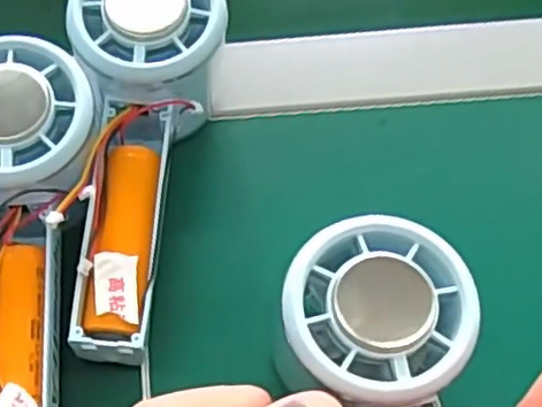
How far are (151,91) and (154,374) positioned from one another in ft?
0.346

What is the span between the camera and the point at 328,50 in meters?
0.361

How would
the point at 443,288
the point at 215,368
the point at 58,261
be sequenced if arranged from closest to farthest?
the point at 443,288 → the point at 58,261 → the point at 215,368

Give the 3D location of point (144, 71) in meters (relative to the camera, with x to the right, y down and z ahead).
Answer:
(-0.046, -0.048, 0.278)

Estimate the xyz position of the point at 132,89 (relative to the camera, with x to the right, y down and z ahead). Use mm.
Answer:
(-51, -42, 281)

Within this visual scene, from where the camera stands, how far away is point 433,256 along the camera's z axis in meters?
0.239

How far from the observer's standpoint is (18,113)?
0.254m

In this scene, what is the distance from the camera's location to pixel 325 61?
0.359 m

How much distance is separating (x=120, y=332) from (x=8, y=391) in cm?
4.3

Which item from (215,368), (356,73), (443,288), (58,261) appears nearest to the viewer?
(443,288)

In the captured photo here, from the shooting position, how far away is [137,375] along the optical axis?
27.5 centimetres

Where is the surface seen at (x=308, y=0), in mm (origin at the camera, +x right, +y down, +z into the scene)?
(54, -311, 1235)

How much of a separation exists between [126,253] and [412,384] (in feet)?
0.355

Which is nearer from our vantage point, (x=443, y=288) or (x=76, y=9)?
(x=443, y=288)

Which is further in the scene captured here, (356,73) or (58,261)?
(356,73)

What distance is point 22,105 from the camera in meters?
0.255

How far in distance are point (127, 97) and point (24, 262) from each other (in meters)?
0.073

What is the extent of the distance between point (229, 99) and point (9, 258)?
124mm

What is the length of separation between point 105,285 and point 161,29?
9.6 centimetres

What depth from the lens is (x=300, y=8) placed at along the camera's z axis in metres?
1.234

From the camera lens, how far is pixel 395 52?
0.373 meters

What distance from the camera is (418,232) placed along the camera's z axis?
0.792 feet

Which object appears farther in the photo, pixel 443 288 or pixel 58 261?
pixel 58 261
